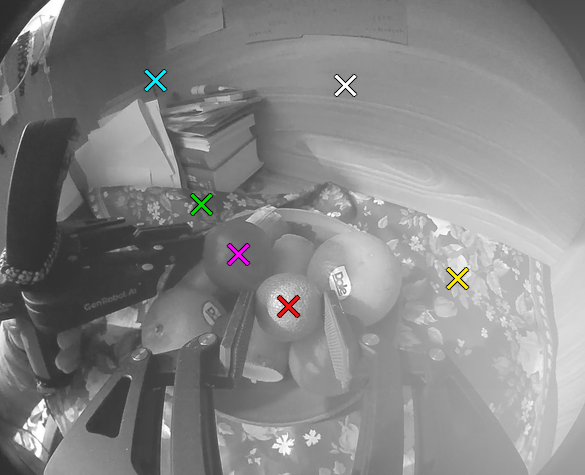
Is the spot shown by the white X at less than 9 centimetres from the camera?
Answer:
No
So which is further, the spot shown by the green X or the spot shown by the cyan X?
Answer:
The spot shown by the cyan X
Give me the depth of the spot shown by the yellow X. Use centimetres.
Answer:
About 19.0 centimetres
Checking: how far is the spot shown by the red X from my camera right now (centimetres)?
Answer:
About 10.4 centimetres
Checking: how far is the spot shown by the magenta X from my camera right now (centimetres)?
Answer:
About 13.0 centimetres
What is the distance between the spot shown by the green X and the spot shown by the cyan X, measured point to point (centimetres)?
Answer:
About 33.9 centimetres
